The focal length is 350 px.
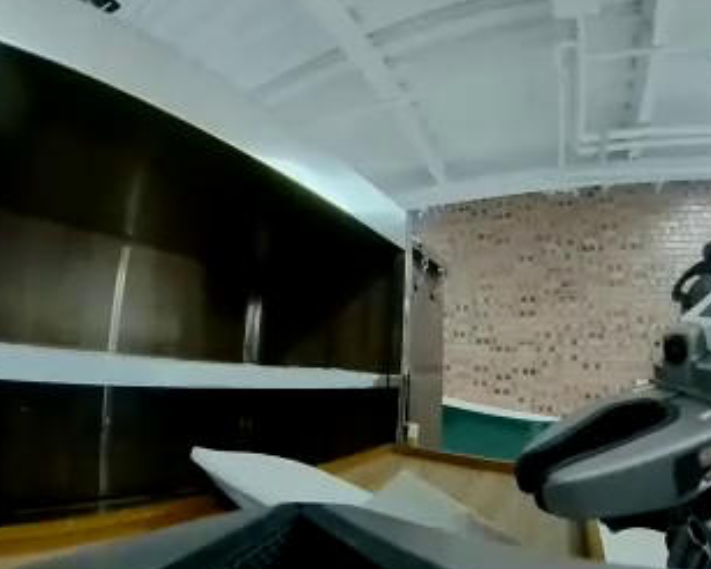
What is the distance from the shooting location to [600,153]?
3.15 m

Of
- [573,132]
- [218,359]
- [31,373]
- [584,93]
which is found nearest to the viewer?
[31,373]

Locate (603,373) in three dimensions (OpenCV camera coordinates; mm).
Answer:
(2328, 747, 2917)

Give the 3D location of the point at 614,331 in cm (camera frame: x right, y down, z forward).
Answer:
(245.7, 36.9, 298.2)

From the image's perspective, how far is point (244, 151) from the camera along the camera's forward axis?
371mm

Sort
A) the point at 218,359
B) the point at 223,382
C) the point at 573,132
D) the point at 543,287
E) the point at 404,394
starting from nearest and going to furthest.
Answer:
the point at 223,382
the point at 404,394
the point at 218,359
the point at 573,132
the point at 543,287

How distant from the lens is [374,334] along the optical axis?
0.69m

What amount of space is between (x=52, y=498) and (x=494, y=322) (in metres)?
3.77

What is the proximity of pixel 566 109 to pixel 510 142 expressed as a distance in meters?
0.62

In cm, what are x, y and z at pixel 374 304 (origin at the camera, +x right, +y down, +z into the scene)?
(3.8, 3.9, 70.7)

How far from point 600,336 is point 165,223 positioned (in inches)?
145.03

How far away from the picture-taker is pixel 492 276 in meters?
3.74

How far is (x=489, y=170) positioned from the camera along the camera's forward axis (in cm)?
375.1

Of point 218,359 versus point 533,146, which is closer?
point 218,359

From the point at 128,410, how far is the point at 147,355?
0.13 m

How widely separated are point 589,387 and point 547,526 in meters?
3.40

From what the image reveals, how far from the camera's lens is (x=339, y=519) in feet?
0.29

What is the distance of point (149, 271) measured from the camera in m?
0.67

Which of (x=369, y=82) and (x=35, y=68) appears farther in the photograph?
(x=369, y=82)

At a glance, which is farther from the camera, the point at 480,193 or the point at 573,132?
the point at 480,193

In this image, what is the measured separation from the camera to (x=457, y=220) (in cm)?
414.2

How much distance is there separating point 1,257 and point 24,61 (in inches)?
17.26

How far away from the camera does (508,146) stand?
3295 millimetres
